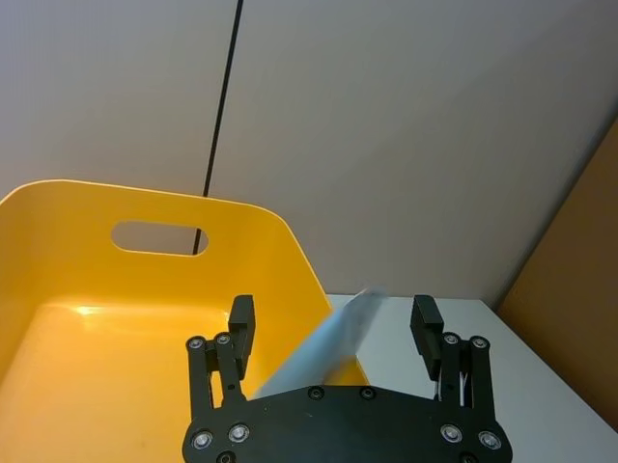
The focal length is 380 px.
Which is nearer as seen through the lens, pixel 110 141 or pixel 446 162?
pixel 110 141

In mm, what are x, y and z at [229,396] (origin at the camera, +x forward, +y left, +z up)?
(127, 27, -55)

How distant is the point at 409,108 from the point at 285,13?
146 mm

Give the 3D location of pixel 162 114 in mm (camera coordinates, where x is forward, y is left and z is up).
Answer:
(311, 122, 97)

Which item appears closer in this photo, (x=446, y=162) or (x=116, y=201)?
(x=116, y=201)

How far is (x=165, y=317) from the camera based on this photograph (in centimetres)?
35.9

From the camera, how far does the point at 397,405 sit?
116 mm

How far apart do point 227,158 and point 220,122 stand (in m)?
0.034

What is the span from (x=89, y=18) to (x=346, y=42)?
0.195 metres

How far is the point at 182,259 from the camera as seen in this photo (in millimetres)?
351

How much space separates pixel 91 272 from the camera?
33.0cm

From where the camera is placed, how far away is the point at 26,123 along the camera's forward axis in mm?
287

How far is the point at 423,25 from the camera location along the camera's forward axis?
0.331 metres

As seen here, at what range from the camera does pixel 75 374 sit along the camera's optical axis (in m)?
0.288

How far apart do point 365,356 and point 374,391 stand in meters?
0.290

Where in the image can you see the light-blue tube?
(323, 360)

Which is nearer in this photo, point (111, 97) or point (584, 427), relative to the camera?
point (111, 97)

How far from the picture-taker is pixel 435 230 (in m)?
0.460
